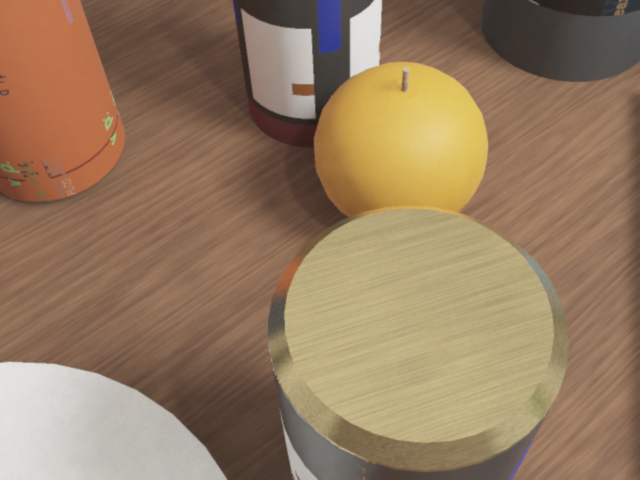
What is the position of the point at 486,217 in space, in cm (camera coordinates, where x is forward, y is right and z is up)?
(33.2, 7.3, 1.0)

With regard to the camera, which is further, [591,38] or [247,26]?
[591,38]

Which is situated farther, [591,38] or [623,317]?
[591,38]

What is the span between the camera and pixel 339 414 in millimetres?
152

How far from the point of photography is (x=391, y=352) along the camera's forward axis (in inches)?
6.29

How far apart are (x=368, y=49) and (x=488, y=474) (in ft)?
0.700

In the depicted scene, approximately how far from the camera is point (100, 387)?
0.896ft

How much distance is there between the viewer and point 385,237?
177 millimetres

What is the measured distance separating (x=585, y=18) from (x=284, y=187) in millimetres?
158

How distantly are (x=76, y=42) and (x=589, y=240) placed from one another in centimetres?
22.5

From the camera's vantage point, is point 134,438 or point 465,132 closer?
point 134,438

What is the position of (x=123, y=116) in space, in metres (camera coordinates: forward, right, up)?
(0.375, -0.097, 0.061)

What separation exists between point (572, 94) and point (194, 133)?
0.186 meters

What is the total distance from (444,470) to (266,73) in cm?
21.9

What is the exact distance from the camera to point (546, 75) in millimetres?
380

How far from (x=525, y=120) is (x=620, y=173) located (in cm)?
5.1

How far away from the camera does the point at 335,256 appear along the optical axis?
0.174 meters

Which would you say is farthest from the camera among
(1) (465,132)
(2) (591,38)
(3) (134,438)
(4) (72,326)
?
(2) (591,38)

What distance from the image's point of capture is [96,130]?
1.075 ft

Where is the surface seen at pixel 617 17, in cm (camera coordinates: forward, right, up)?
(34.8, 13.6, 10.2)

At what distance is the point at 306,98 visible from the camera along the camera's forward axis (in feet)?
1.093

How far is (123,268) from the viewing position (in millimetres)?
322

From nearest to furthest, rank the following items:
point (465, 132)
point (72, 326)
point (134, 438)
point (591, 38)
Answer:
1. point (134, 438)
2. point (465, 132)
3. point (72, 326)
4. point (591, 38)
